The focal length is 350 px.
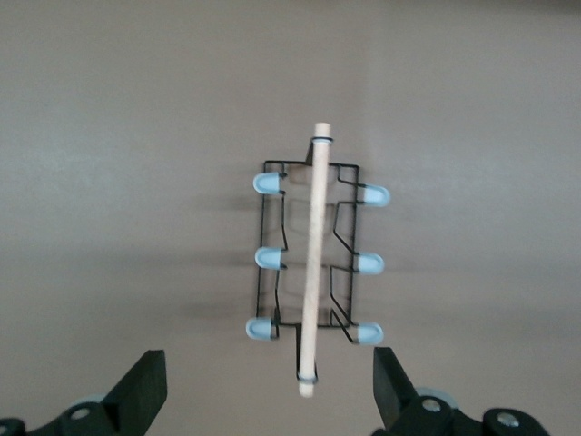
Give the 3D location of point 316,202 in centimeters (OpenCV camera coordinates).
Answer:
(2.1, -1.8, 32.0)

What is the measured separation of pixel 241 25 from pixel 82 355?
512 mm

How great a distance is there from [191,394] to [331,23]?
556mm

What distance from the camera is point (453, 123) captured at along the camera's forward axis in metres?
0.489

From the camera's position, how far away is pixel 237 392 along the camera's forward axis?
1.624ft

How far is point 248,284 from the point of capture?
0.492 m

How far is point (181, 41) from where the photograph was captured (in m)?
0.483

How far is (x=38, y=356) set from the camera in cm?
49.2

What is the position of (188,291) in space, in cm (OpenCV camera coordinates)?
(-14.7, 9.7, 49.2)

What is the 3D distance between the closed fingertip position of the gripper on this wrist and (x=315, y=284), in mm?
161

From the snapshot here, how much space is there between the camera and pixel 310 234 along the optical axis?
0.324 m

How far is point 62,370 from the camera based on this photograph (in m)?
0.493

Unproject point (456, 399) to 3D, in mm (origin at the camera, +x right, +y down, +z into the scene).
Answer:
(232, 253, 497)

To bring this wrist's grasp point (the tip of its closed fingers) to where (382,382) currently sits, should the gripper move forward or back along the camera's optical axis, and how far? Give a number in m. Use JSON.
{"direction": "back", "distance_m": 0.031}

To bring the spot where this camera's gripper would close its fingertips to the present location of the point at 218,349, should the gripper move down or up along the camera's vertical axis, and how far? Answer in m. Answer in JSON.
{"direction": "down", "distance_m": 0.117}

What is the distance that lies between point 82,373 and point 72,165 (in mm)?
293

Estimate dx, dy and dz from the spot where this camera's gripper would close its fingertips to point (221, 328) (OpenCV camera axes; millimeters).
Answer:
(-90, 87, 329)

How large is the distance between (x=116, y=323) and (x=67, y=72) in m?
0.357

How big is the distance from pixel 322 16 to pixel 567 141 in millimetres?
385

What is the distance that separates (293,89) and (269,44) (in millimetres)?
70

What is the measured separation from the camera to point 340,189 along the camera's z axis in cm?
49.0

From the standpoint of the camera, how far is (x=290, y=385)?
0.495 meters
